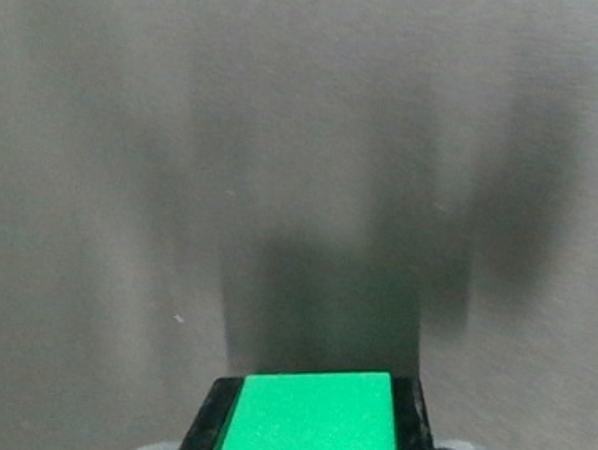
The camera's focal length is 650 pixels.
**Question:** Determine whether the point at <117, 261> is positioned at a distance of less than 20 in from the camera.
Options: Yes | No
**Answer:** Yes

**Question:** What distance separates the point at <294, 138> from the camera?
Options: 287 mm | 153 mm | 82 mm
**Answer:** 153 mm

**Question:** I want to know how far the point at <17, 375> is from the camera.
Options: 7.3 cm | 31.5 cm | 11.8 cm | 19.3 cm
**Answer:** 19.3 cm

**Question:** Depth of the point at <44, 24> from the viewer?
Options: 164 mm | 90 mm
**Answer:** 164 mm

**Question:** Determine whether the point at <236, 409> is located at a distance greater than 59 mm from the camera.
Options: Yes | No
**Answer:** Yes

